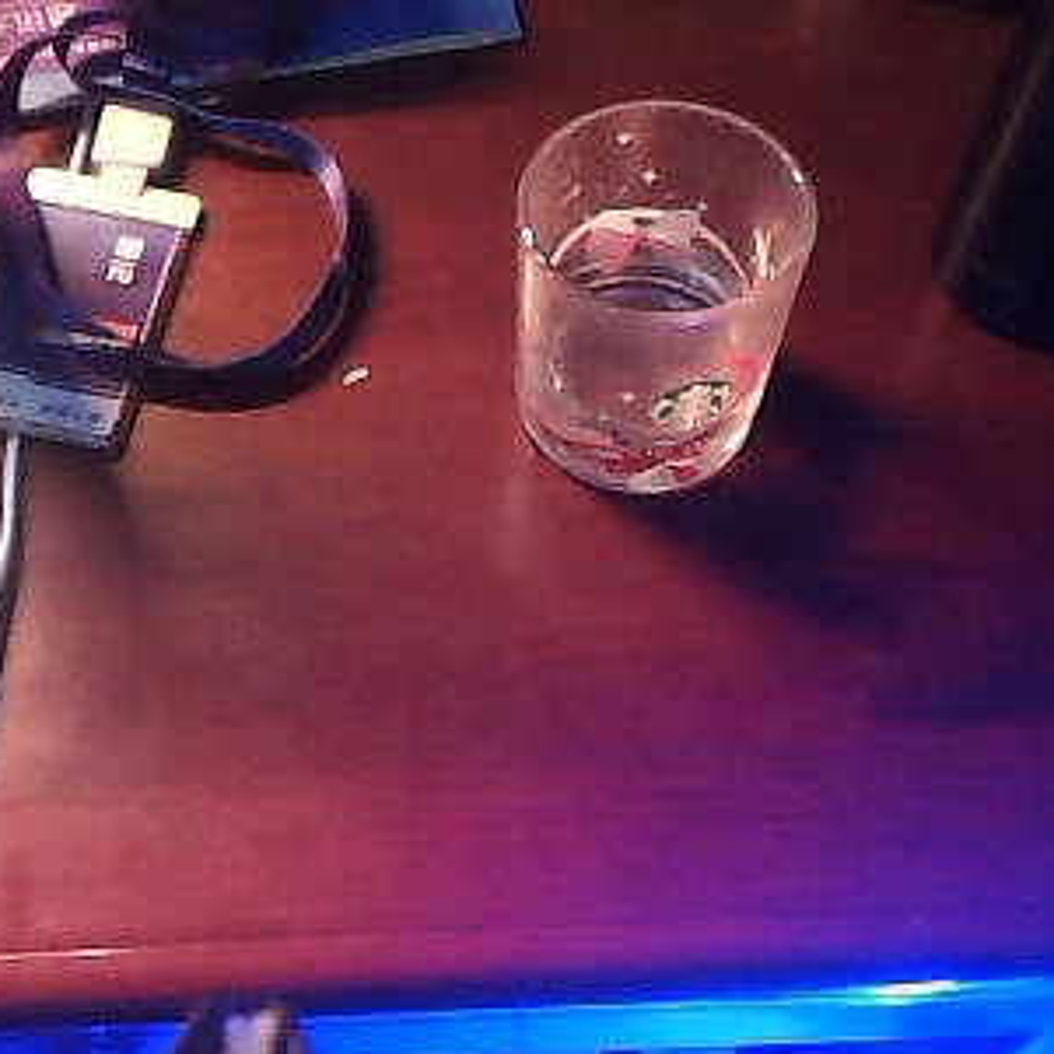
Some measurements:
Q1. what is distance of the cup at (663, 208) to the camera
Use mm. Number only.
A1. 456

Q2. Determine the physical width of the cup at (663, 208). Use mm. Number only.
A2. 71

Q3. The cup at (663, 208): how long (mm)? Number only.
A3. 114

